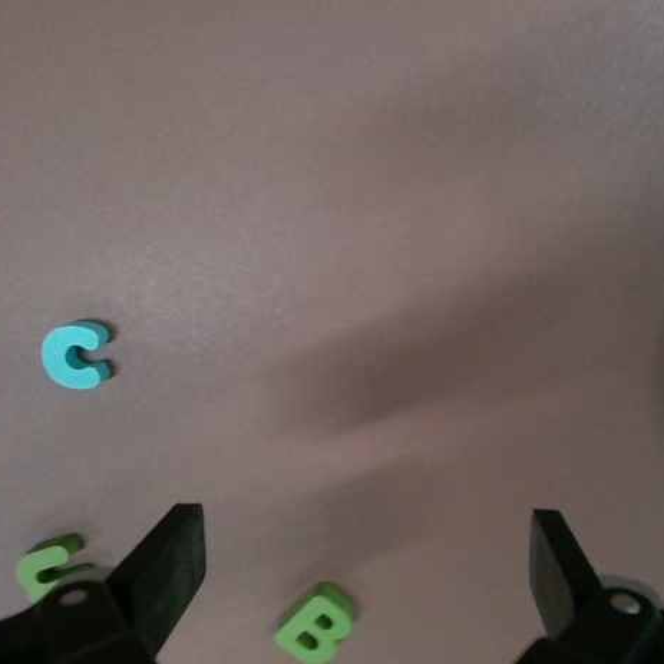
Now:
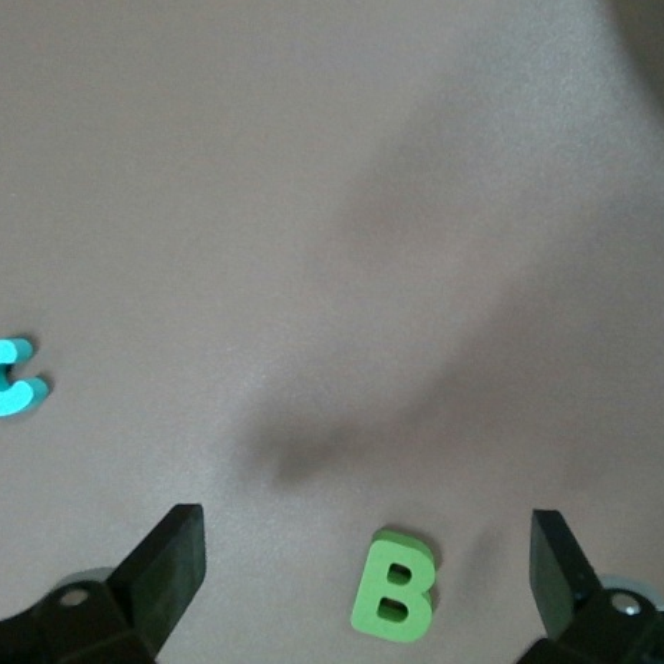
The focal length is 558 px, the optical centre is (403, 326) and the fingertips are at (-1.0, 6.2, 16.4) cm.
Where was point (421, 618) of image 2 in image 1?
[326, 653]
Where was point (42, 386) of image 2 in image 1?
[114, 366]
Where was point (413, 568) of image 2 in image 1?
[335, 622]
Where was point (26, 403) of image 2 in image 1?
[100, 380]
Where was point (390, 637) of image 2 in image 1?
[299, 656]
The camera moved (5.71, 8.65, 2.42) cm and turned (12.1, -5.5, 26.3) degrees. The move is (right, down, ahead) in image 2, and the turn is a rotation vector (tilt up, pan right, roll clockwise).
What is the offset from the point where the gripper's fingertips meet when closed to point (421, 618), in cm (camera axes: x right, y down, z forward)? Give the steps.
Match in image 1: (326, 653)
Lens distortion: small
Without the rotation = (326, 653) rotated by (-12.1, 5.5, -26.3) degrees = (579, 822)
Parallax in y = 822 - 618 = 204 px
Pixels from centre = 822 - 326 = 496 px
Depth = (focal length * move down - pixels from centre * move ahead) / parallax = (558 * 8.65 - 496 * 2.42) / 204 = (4826.7 - 1200.32) / 204 = 3626.38 / 204 = 17.8 cm
Right of the camera = (x - centre x) * depth / focal length = (421 - 403) * 17.8 / 558 = 0.6 cm
Down from the camera = (y - centre y) * depth / focal length = (618 - 326) * 17.8 / 558 = 9.3 cm
Offset = (right, down, depth) - fingertips = (0.6, 9.3, 17.8) - (-1.0, 6.2, 16.4) = (1.6, 3.1, 1.4) cm
Would the fingertips close on that exact spot? no
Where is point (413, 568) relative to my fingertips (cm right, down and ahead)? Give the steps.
Match in image 1: (335, 622)
Lens distortion: small
Without the rotation = (335, 622) rotated by (-12.1, 5.5, -26.3) degrees = (570, 780)
Parallax in y = 780 - 568 = 212 px
Pixels from centre = 780 - 326 = 454 px
Depth = (focal length * move down - pixels from centre * move ahead) / parallax = (558 * 8.65 - 454 * 2.42) / 212 = (4826.7 - 1098.68) / 212 = 3728.02 / 212 = 17.6 cm
Right of the camera = (x - centre x) * depth / focal length = (413 - 403) * 17.6 / 558 = 0.3 cm
Down from the camera = (y - centre y) * depth / focal length = (568 - 326) * 17.6 / 558 = 7.6 cm
Offset = (right, down, depth) - fingertips = (0.3, 7.6, 17.6) - (-1.0, 6.2, 16.4) = (1.3, 1.4, 1.2) cm
Would the fingertips close on that exact spot? maybe
